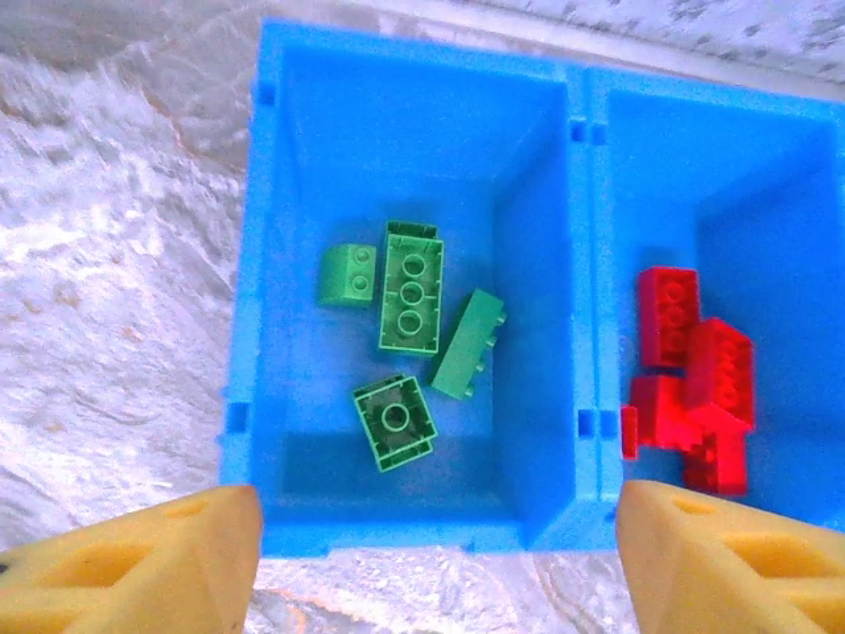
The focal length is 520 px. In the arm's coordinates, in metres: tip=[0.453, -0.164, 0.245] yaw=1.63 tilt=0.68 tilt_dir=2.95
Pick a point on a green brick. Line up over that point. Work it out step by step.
Green brick: at (456, 366)
Going straight down, the gripper lands at: (362, 454)
Offset right in the image ~ 0.050 m
Offset up in the image ~ 0.049 m
Image right, in the arm's axes = (cos(yaw), sin(yaw)) = (cos(1.63), sin(1.63)) = (-0.059, 0.998)
Image up, in the arm's axes = (-sin(yaw), cos(yaw)) = (-0.998, -0.059)
Move = offset right * image right + offset up * image up = 0.050 * (-0.059, 0.998) + 0.049 * (-0.998, -0.059) = (-0.052, 0.047) m
Target = tip + move = (0.453, -0.164) + (-0.052, 0.047) = (0.401, -0.117) m
Distance to move = sqrt((-0.052)**2 + 0.047**2) = 0.070 m
Lined up already (within 0.02 m)? 0.070 >= 0.02, so no
